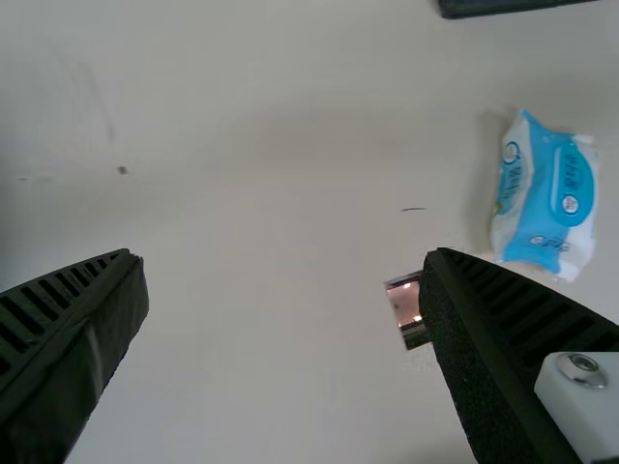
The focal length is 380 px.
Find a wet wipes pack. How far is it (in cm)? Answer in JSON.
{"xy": [546, 195], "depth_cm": 31.5}
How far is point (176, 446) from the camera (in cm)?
27.2
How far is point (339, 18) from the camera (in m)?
0.389
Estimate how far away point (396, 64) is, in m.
0.387
